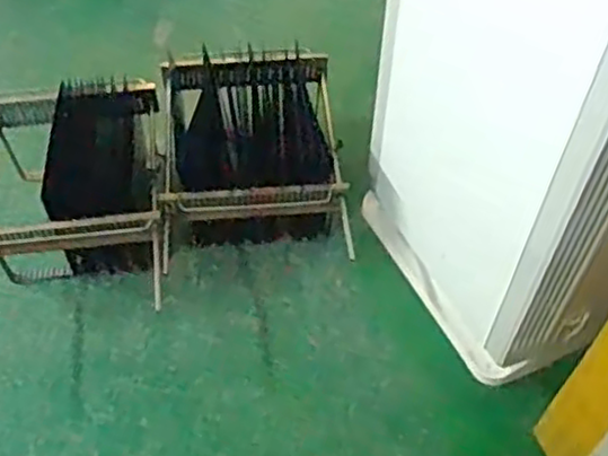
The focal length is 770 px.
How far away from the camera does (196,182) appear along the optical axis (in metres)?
1.868

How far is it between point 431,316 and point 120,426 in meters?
0.756

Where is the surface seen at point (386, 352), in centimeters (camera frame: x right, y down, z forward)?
(20.0, 30.3, 187.5)

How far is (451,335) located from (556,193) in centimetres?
65.3

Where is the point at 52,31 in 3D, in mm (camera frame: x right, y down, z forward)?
(-786, -615, 2404)

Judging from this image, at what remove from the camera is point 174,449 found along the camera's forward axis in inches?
64.45

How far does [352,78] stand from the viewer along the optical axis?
7.555 ft

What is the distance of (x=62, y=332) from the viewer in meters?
1.825

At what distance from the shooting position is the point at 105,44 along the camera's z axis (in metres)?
2.348

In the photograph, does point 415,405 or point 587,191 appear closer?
point 587,191

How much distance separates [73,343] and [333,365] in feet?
2.015

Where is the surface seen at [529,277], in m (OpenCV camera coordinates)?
(0.423, 0.092, 1.446)

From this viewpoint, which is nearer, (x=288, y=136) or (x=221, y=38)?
(x=288, y=136)

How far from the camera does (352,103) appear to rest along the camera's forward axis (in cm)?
227.5

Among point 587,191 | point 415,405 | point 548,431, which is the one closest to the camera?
point 587,191

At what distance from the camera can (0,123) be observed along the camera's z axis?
1.965 m

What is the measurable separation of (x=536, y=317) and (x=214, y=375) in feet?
2.369

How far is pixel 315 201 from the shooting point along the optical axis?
182.0 cm

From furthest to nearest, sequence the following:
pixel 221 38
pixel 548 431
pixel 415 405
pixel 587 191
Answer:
pixel 221 38 > pixel 415 405 > pixel 548 431 > pixel 587 191

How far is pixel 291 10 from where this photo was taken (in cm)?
255.4

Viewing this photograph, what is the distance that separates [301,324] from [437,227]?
393 millimetres

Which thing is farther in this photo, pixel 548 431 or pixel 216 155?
pixel 216 155

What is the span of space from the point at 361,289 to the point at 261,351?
0.306 meters
